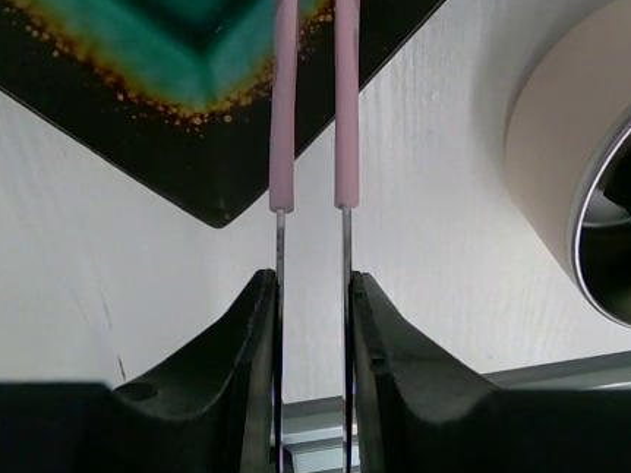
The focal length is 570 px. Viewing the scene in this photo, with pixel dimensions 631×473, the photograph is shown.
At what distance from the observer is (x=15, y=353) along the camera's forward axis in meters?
0.261

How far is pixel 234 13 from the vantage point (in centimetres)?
17.7

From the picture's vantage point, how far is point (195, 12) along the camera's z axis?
17.6 centimetres

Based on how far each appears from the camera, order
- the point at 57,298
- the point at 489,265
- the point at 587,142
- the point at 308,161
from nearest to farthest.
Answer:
1. the point at 587,142
2. the point at 308,161
3. the point at 57,298
4. the point at 489,265

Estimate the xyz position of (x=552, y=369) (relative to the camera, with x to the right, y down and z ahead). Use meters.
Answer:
(0.132, 0.074, 0.317)

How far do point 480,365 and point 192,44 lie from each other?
22.2 centimetres

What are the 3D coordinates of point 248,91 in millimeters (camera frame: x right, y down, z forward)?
(-22, -48, 186)

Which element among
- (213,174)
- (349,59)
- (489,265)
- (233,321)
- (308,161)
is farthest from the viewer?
(489,265)

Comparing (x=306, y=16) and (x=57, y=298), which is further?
(x=57, y=298)

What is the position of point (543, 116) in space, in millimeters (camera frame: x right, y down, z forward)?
(80, -42, 195)

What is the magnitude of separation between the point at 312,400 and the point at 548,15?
214 mm

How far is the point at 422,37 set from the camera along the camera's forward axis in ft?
0.657

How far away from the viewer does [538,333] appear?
0.976 ft

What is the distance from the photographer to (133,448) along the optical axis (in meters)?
0.041

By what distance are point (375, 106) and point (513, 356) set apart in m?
0.168

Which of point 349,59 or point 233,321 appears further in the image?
point 349,59

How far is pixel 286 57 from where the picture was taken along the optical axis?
135 millimetres

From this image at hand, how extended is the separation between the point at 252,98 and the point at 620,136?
0.368 feet

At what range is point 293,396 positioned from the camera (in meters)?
0.301

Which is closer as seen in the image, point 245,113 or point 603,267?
point 245,113

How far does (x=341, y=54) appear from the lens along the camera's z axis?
13.9 centimetres

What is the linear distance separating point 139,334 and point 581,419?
0.252m
